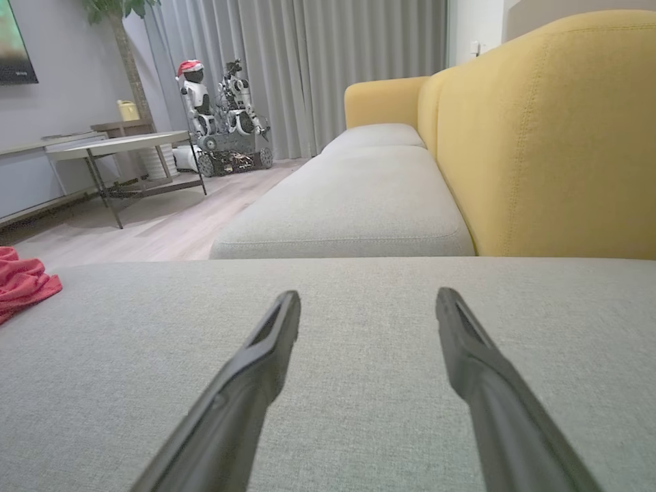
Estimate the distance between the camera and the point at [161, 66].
387 cm

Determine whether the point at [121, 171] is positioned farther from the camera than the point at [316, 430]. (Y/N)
Y

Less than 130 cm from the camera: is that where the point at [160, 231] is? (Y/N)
N

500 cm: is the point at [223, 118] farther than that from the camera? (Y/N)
N

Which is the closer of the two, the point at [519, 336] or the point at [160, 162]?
the point at [519, 336]

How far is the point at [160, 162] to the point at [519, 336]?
360 cm

